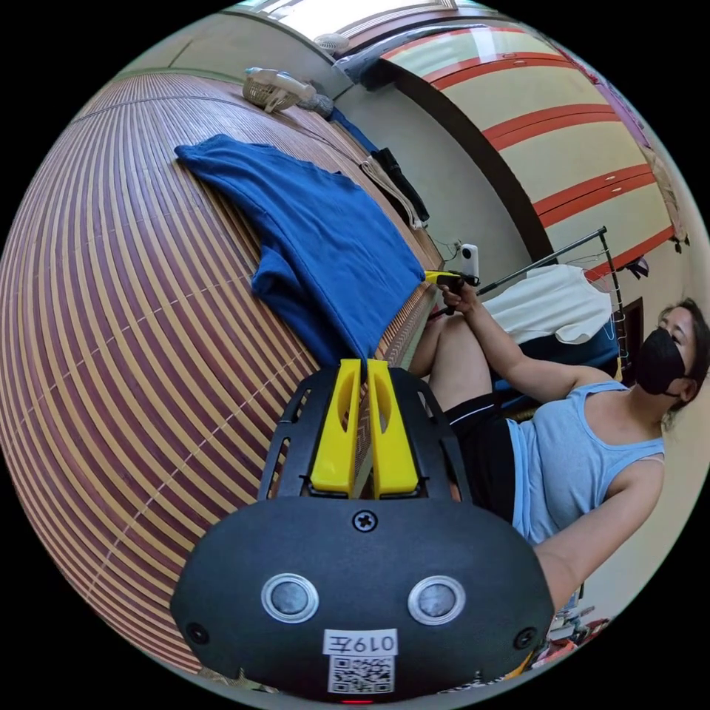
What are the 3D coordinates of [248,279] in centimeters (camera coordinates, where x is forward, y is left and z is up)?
(22.1, 13.3, 10.0)

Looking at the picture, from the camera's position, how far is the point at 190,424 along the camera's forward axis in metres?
0.133

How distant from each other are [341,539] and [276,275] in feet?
0.801

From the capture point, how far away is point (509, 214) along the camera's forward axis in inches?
63.53

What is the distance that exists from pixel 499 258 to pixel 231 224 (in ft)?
9.049

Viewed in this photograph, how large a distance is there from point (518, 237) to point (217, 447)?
9.711ft

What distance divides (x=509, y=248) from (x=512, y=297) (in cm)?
116.3

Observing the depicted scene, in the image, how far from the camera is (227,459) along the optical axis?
0.147 meters

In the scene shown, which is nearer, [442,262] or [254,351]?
[254,351]

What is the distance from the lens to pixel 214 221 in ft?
0.629

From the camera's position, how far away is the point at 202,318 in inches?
6.44

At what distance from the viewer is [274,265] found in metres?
0.215

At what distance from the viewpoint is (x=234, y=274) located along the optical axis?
0.672 feet

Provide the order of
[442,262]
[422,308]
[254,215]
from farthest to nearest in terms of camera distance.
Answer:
[442,262], [422,308], [254,215]

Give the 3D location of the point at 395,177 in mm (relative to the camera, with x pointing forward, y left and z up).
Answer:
(1069, -253, 1259)

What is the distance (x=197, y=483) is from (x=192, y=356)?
0.108 meters

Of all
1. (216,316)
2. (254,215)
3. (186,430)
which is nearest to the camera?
(186,430)

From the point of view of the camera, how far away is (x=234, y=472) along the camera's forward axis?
14.7cm

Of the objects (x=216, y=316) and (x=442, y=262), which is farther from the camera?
(x=442, y=262)

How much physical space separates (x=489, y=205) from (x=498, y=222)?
0.742ft

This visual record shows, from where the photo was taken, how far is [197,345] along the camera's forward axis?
0.507 feet

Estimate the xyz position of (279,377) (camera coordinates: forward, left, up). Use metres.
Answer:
(0.219, 0.087, -0.017)

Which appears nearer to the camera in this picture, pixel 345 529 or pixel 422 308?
pixel 345 529
